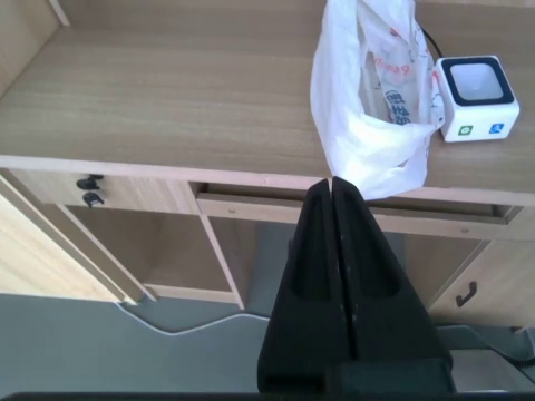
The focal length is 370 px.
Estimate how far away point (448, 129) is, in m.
0.526
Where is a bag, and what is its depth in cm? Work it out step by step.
Pixel: (375, 95)
Edges: (312, 109), (437, 80)
Size in pixels = sqrt((437 - 312)^2 + (109 - 80)^2) = 128 px
True size: about 19.6 cm
Depth = focal length * true size / size in pixels = 370 * 19.6 / 128 = 56.7 cm
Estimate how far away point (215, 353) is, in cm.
109.3
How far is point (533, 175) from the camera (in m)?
0.514
